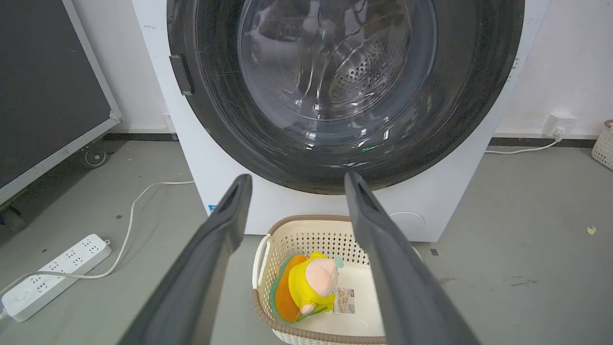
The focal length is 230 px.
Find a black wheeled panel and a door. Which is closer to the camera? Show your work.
Black wheeled panel: at (43, 90), depth ~ 73.8 cm
Door: at (215, 105), depth ~ 39.3 cm
Compare the depths: 39.3 < 73.8
Closer to the camera: door
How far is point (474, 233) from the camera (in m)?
0.66
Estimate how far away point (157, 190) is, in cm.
86.6
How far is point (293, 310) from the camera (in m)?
0.45
